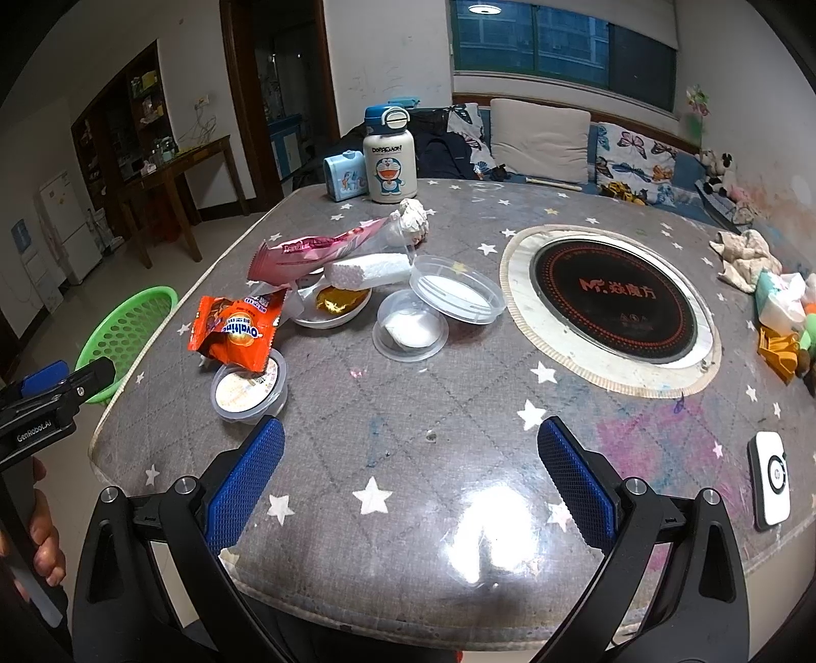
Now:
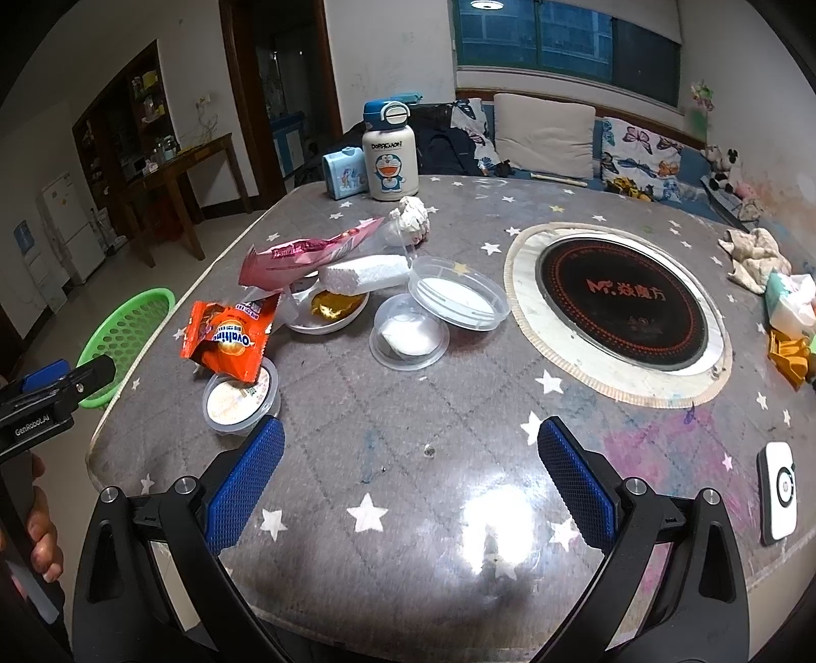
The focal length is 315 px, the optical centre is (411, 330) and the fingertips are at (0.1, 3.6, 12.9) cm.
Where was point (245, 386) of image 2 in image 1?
[254, 376]
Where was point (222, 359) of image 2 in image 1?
[231, 350]
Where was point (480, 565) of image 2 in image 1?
[481, 544]
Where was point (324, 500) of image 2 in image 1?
[330, 484]
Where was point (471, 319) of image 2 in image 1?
[470, 313]
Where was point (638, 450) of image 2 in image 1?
[630, 437]
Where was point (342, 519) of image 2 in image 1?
[348, 502]
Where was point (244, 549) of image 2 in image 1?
[251, 534]
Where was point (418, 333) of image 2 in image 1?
[420, 326]
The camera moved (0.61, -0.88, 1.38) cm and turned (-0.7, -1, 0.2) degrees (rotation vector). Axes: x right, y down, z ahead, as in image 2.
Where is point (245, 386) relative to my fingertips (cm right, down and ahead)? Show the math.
In image 1: (254, 376)
Lens distortion: too large to triangulate
Estimated depth ≈ 20.9 cm
Right of the camera ≈ -12.3 cm
Down from the camera ≈ 4.2 cm
From the fingertips = (right, down, depth) - fingertips = (-12.3, 4.2, 20.9) - (0.1, 3.6, 12.9) = (-12.4, 0.6, 8.0) cm
Would the fingertips close on that exact spot? no
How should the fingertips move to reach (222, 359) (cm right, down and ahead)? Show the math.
In image 1: (231, 350)
Lens distortion: too large to triangulate
Estimated depth ≈ 20.9 cm
Right of the camera ≈ -14.4 cm
Down from the camera ≈ 2.3 cm
From the fingertips = (right, down, depth) - fingertips = (-14.4, 2.3, 20.9) - (0.1, 3.6, 12.9) = (-14.5, -1.3, 8.0) cm
Would the fingertips close on that exact spot? no
